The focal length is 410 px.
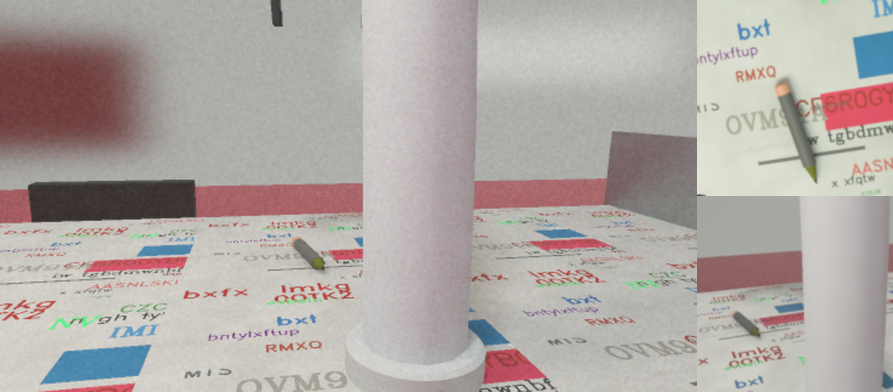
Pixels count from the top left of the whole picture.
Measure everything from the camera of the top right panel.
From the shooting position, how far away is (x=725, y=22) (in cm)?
39.4

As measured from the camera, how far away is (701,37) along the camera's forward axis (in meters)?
0.397

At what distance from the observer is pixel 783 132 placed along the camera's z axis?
40.9 cm

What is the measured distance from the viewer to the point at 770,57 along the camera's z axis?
1.306ft

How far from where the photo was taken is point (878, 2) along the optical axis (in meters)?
0.386

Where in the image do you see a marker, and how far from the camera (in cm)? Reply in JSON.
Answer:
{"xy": [797, 129], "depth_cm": 39.4}

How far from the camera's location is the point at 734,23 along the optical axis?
1.292 feet

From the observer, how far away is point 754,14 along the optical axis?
39.2cm
